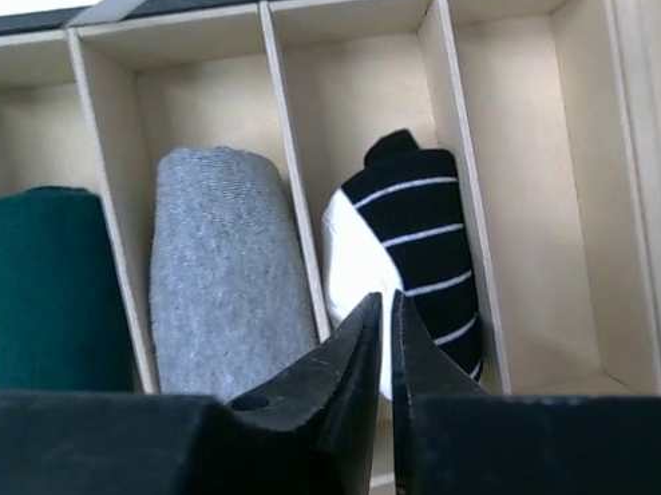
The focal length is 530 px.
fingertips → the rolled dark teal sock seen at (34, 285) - 0.107m
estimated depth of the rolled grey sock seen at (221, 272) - 0.161m
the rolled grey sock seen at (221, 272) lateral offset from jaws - left: 0.051m
